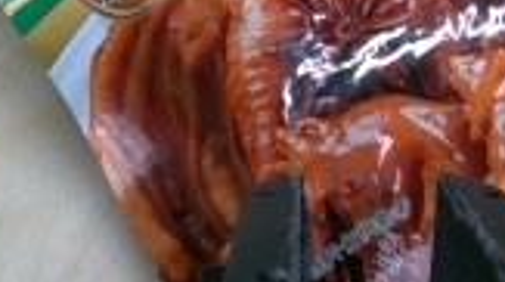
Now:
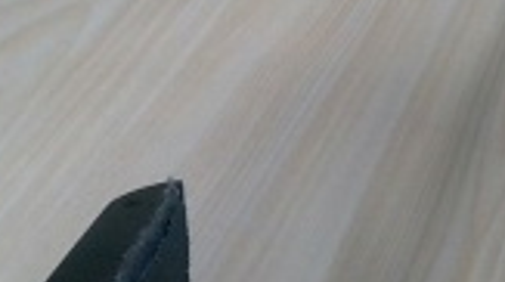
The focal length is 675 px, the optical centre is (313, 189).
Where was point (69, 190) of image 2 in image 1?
out of view
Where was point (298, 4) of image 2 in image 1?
out of view
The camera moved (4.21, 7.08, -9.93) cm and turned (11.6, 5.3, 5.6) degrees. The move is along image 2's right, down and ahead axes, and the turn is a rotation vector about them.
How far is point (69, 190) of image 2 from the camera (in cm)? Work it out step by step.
In image 1: out of view, so can't triangulate
Depth ≈ 20.5 cm
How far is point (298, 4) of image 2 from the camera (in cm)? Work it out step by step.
In image 1: out of view, so can't triangulate
Depth ≈ 28.1 cm
